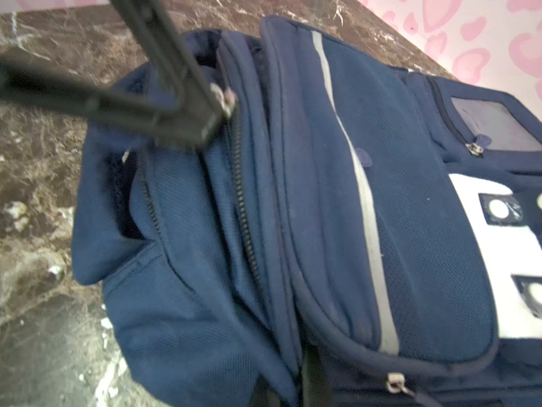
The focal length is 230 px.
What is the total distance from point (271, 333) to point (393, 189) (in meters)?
0.113

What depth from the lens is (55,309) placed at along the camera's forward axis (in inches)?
6.84

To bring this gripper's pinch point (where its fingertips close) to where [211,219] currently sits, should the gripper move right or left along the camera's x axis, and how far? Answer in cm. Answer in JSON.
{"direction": "left", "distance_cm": 2.8}

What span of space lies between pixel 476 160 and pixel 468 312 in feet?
0.454

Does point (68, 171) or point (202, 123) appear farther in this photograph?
point (68, 171)

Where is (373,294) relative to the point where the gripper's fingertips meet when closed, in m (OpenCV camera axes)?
(0.037, -0.014, 0.000)

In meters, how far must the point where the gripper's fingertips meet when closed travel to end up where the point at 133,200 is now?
0.082

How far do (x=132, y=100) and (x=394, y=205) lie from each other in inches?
5.45

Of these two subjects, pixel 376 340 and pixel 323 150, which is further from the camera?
pixel 323 150

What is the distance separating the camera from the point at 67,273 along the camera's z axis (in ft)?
0.607

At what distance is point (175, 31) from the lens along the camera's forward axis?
0.212ft

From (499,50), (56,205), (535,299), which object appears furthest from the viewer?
(499,50)

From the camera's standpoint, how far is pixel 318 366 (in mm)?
72

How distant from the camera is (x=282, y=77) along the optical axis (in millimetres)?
113

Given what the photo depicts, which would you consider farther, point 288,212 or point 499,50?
point 499,50

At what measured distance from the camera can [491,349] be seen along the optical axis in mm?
107

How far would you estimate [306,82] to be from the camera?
0.139m

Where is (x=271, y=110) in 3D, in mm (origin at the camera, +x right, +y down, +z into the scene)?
(1, -38, 100)

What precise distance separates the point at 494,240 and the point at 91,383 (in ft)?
0.941

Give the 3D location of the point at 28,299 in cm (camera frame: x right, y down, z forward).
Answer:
(-17.0, 6.3, 17.5)

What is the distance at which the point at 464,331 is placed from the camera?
11.0 cm

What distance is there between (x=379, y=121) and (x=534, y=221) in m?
0.135

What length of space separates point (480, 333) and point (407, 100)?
0.549ft

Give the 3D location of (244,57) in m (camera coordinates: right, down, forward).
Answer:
(-0.011, -0.062, 0.105)

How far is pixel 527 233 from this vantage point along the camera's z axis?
0.155m

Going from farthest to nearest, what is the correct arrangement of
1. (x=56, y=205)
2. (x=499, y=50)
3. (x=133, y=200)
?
(x=499, y=50) → (x=56, y=205) → (x=133, y=200)

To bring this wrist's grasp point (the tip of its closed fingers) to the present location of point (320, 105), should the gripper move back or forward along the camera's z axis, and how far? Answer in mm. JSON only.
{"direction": "forward", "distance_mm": 36}
